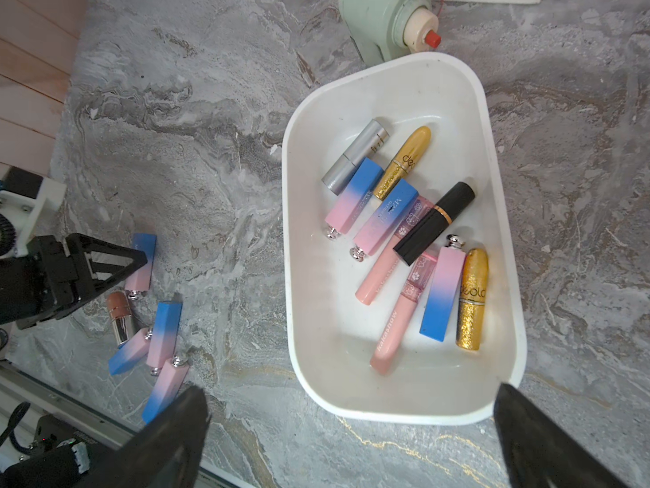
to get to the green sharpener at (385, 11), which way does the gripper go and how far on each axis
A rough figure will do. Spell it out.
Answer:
Right twenty-two millimetres / up one hundred twenty-eight millimetres / forward two hundred twelve millimetres
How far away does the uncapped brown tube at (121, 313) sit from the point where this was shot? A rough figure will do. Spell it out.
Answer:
Three hundred eighty-four millimetres
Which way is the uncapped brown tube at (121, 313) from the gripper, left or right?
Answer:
Left
